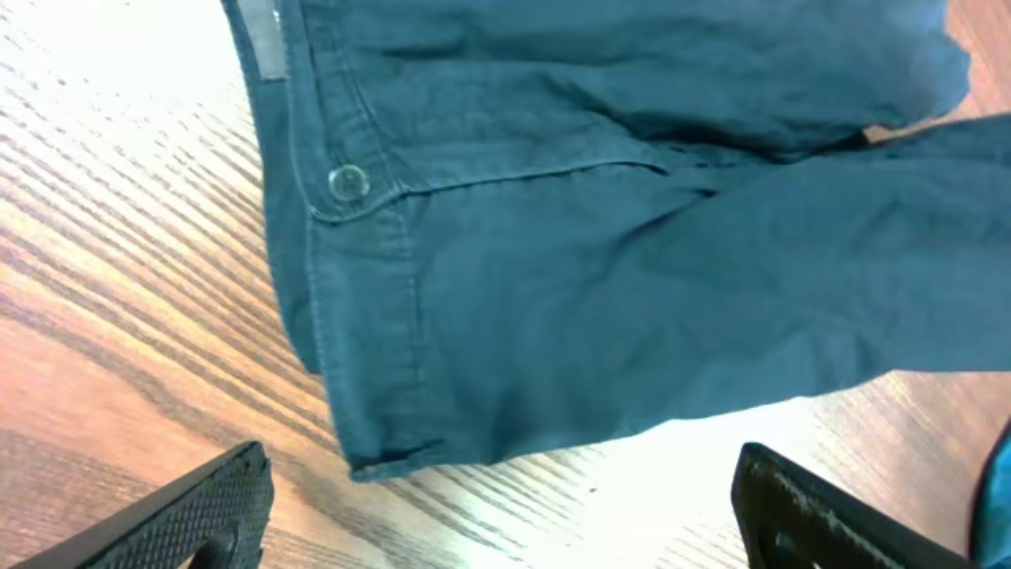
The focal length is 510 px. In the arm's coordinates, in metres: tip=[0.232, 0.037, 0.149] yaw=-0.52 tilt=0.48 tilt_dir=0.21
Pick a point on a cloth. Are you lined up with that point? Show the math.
Cloth: at (605, 242)
Spot straight below the gripper: (382, 311)
Gap right in the picture ≈ 0.116 m
Gap up in the picture ≈ 0.031 m
Picture right, in the arm's axes = (cos(yaw), sin(yaw)) = (cos(-0.52), sin(-0.52)) = (0.868, -0.497)
Picture up, in the arm's axes = (-sin(yaw), cos(yaw)) = (0.497, 0.868)
Move = gap right × picture right + gap up × picture up = 0.116 × (0.868, -0.497) + 0.031 × (0.497, 0.868) = (0.116, -0.031) m
Target = tip + move = (0.232, 0.037) + (0.116, -0.031) = (0.348, 0.006) m
Distance to move = √(0.116² + (-0.031)²) = 0.120 m
Lined up (within 0.02 m)? 0.120 ≥ 0.02, so no
